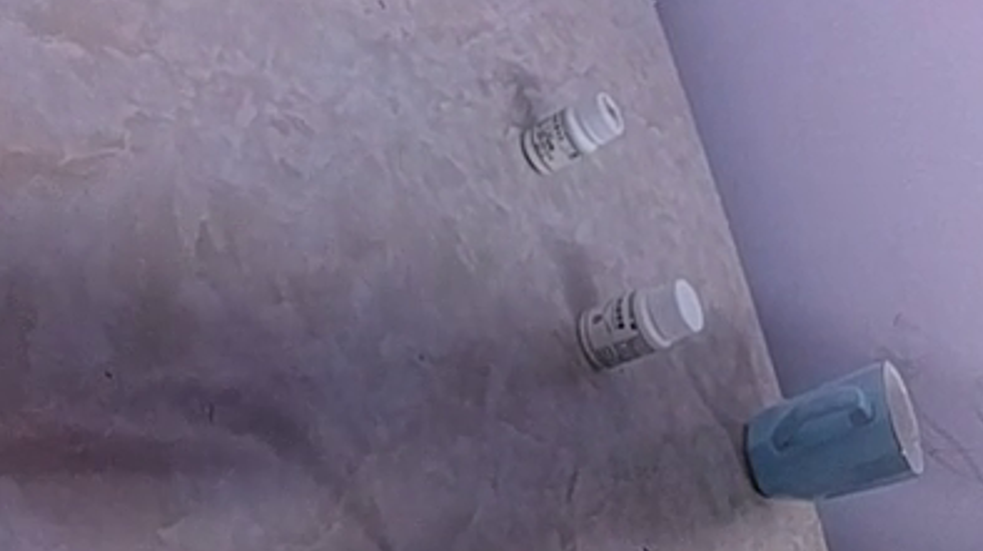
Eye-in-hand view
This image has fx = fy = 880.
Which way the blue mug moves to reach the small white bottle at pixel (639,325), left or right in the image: left.
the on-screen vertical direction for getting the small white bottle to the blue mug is down
